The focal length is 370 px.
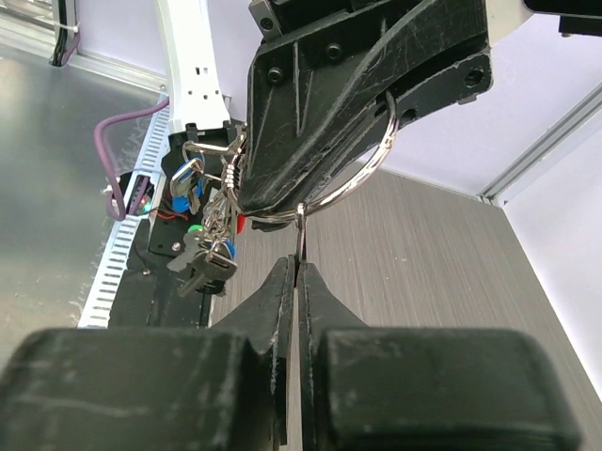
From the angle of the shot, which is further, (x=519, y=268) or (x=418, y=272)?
(x=519, y=268)

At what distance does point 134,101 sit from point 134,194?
216 millimetres

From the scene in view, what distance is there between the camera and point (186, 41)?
16.25 inches

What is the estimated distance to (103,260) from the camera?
1.464 ft

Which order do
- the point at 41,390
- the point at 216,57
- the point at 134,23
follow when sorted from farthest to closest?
1. the point at 216,57
2. the point at 134,23
3. the point at 41,390

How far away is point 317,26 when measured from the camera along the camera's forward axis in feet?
0.518

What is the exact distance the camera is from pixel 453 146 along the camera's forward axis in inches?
34.39

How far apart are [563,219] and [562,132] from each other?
7.70 inches

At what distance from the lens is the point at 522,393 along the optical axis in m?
0.031

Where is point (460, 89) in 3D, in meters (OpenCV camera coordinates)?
(0.069, -0.059, 0.160)

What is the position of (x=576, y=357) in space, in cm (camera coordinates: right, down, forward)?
(52.3, 25.3, 69.6)

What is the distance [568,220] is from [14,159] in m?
1.016

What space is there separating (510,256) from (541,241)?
92 mm

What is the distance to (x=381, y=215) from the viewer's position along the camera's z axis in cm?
72.5

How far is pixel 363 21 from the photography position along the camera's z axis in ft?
0.494

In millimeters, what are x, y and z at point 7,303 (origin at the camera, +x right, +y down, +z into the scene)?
(-305, 81, 378)

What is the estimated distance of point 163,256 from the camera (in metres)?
0.479

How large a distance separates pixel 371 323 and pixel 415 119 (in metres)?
0.436

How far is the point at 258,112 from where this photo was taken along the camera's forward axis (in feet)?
0.543

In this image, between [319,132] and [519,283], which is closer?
[319,132]

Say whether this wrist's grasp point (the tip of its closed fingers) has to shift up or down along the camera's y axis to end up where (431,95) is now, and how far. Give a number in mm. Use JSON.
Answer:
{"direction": "up", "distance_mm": 74}

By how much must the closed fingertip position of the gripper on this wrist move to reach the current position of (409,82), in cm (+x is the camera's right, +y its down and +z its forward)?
(4.8, -7.8, 0.4)

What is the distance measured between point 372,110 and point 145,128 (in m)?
0.552

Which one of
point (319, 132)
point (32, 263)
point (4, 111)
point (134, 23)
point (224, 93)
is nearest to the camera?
point (319, 132)

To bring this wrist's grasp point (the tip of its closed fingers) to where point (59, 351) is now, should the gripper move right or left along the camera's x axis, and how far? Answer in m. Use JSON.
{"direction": "left", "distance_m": 0.019}

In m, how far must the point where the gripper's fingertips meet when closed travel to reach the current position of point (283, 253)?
0.420
